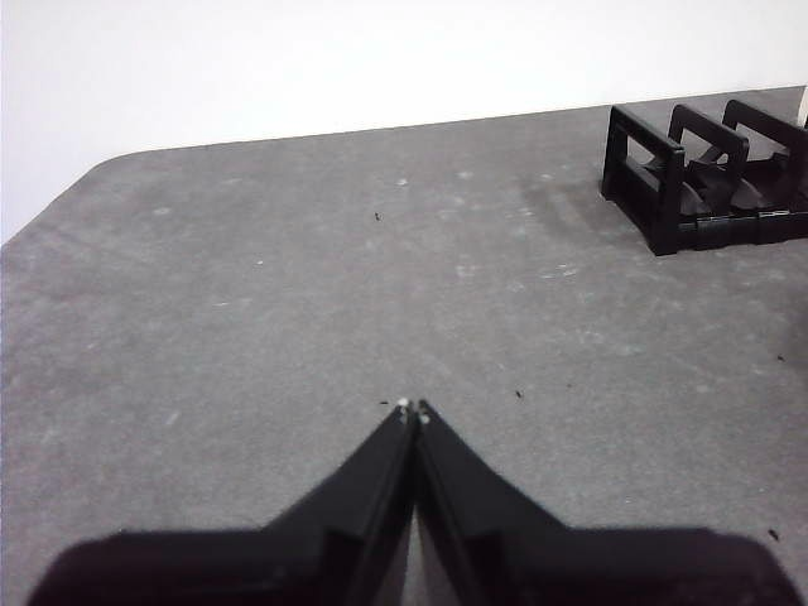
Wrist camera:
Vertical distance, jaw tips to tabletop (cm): 11.8
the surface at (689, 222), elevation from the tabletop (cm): 2.1
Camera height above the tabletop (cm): 21.3
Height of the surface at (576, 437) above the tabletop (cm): 0.0
